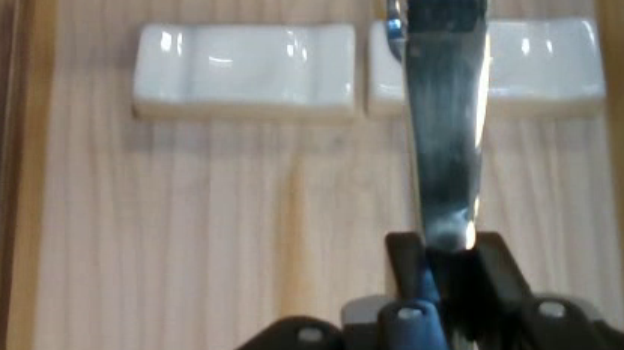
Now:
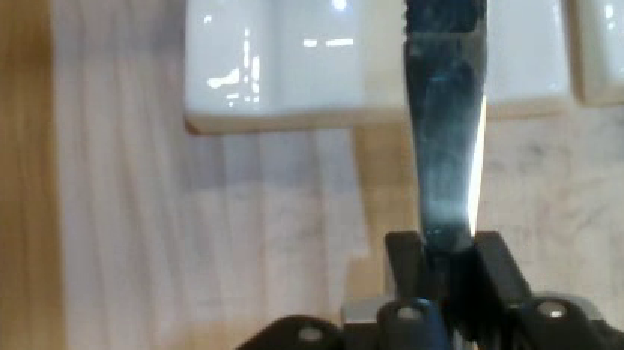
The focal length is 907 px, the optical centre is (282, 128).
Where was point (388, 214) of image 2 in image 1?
[249, 175]
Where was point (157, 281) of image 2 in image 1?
[103, 205]
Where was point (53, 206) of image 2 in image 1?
[43, 156]
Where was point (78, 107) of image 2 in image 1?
[66, 97]
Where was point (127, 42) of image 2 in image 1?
[100, 61]
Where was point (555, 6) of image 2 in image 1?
[351, 55]
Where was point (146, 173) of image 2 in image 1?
[104, 140]
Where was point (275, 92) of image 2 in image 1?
[190, 91]
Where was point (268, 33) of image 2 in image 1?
[186, 57]
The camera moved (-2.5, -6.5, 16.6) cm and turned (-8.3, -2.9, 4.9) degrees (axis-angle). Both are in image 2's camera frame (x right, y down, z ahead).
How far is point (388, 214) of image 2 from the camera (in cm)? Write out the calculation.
Same point in image 1: (249, 175)
Lens distortion: small
Corrected for the turn = (249, 175) rotated by (8.3, 2.9, -4.9) degrees = (293, 44)
Disparity in y = 44 − 214 = -170 px
Pixels from centre = 44 − 128 = -84 px
Depth = (focal length × move down − pixels from centre × move ahead) ÷ disparity = (907 × (-6.5) − (-84) × 16.6) ÷ (-170) = (-5895.5 − (-1394.4)) ÷ (-170) = -4501.1 ÷ (-170) = 26.5 cm
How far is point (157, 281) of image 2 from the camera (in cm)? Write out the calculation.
Same point in image 1: (103, 205)
Lens distortion: small
Corrected for the turn = (103, 205) rotated by (8.3, 2.9, -4.9) degrees = (152, 86)
Disparity in y = 86 − 281 = -195 px
Pixels from centre = 86 − 128 = -42 px
Depth = (focal length × move down − pixels from centre × move ahead) ÷ disparity = (907 × (-6.5) − (-42) × 16.6) ÷ (-195) = (-5895.5 − (-697.2)) ÷ (-195) = -5198.3 ÷ (-195) = 26.7 cm
